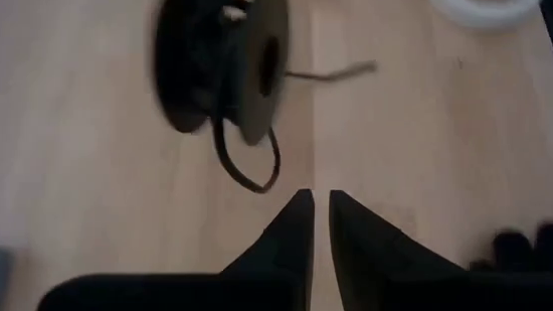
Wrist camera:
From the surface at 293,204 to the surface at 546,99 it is 34 cm.
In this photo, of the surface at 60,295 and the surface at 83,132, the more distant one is the surface at 83,132.
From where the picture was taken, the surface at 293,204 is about 9 cm away.
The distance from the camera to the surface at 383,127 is 31 cm.
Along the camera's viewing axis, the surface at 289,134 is 32 cm out.
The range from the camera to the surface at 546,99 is 30 cm.
